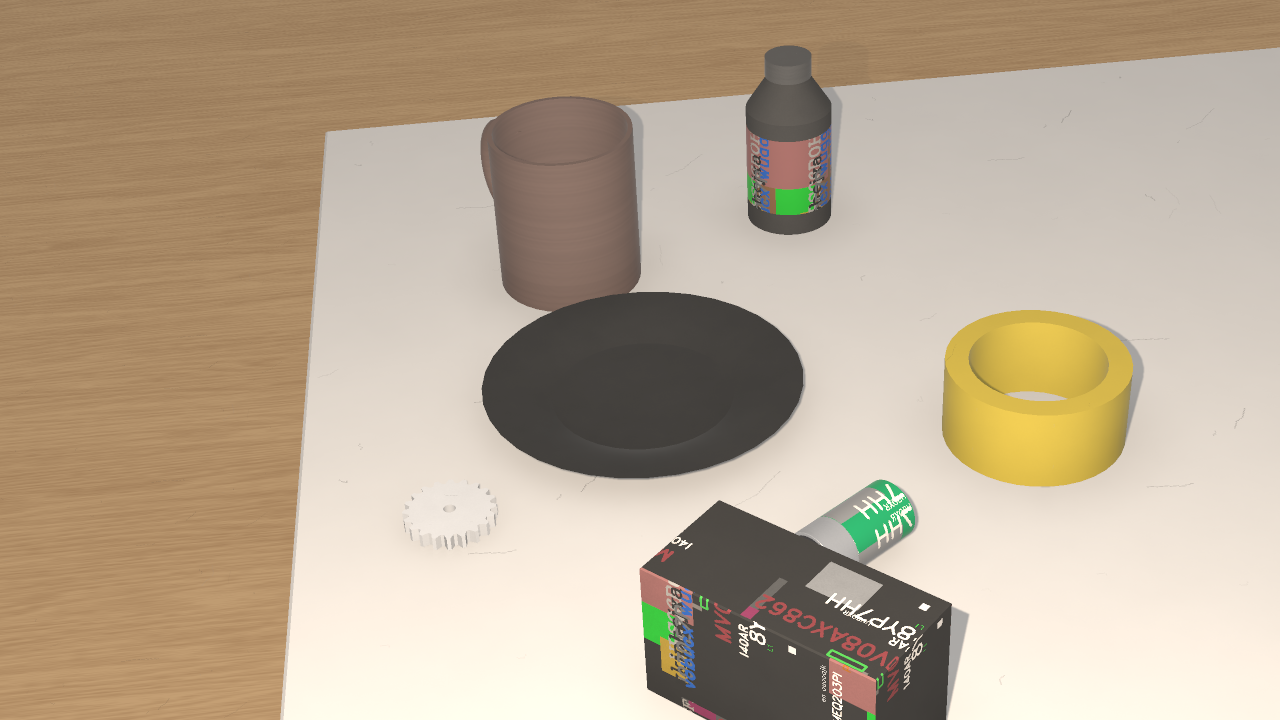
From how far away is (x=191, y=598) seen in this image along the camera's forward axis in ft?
7.493

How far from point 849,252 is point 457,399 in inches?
11.16

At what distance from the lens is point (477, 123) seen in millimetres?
1472

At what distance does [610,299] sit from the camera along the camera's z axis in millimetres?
1241

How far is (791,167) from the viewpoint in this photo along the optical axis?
50.89 inches

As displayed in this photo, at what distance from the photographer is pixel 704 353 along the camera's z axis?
1206 millimetres

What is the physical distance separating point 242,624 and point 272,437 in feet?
1.145

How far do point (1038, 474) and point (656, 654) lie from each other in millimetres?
257

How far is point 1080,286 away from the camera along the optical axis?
1.253 meters

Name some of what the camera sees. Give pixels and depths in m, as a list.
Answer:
- box [787, 629]: 0.894 m

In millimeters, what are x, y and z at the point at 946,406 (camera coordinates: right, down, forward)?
(170, 26, 1116)

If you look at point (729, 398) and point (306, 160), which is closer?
point (729, 398)

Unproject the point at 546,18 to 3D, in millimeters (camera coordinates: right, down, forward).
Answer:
(-163, -595, 3506)

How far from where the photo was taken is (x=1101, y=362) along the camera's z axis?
1118 millimetres

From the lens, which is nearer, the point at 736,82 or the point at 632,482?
the point at 632,482

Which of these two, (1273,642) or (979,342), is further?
(979,342)

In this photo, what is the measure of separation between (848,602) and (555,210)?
0.396m

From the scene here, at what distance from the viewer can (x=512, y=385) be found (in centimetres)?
117.5
